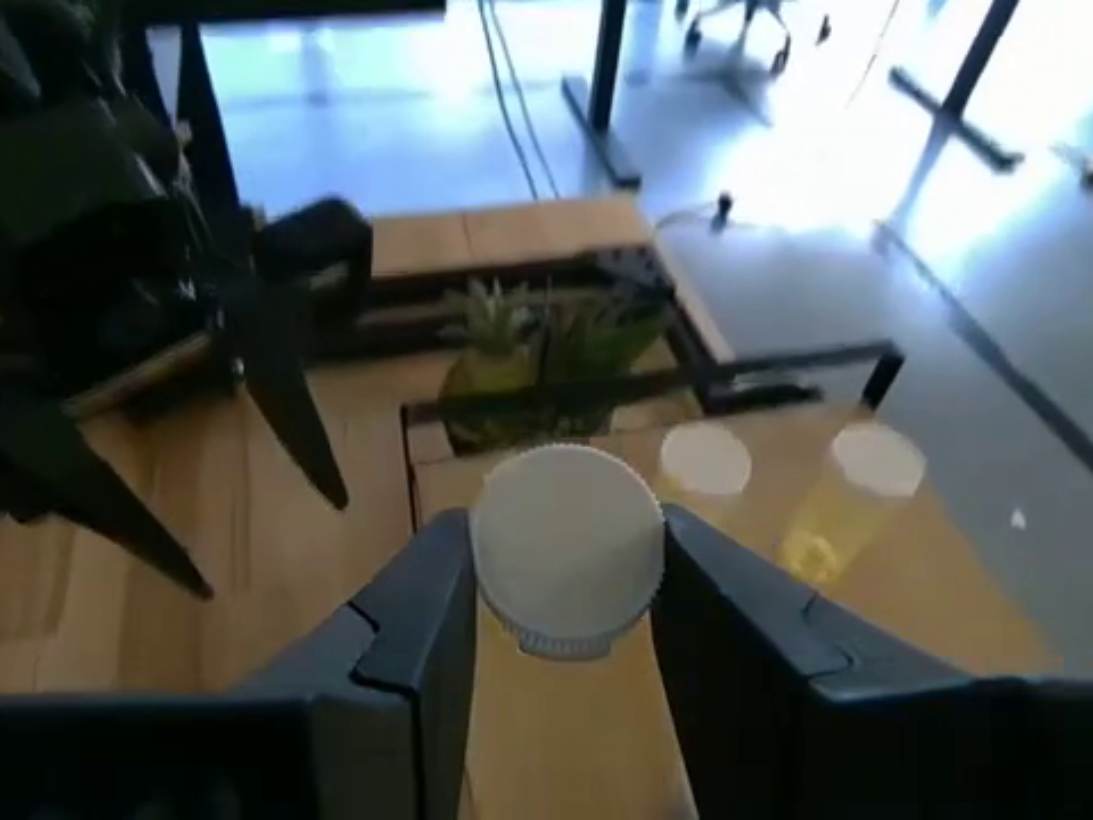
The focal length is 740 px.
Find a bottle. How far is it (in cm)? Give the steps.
Position in the image: (565, 550)
Edge pixels: (566, 443), (566, 659)
Size in pixels = 659 − 443 = 216 px
Real size ≈ 2.8 cm
Distance = focal length × real size ÷ size in pixels = 740 × 2.8 ÷ 216 = 9.6 cm
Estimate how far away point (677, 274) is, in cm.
60.1
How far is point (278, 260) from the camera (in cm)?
27.0
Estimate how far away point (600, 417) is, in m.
0.426
